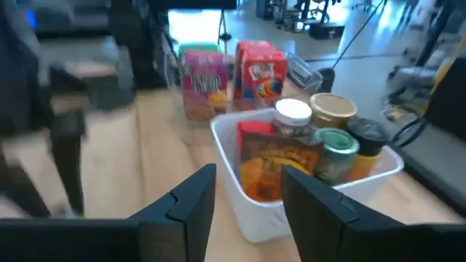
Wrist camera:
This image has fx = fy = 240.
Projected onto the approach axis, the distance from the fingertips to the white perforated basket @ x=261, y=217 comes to 8.6 centimetres.
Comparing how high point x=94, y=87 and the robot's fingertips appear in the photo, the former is higher.
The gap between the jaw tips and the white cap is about 19.6 centimetres.
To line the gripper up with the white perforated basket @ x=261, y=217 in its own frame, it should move 1.8 centimetres to the right and 10.0 centimetres down.
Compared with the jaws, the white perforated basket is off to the right.
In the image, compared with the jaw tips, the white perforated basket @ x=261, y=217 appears lower.
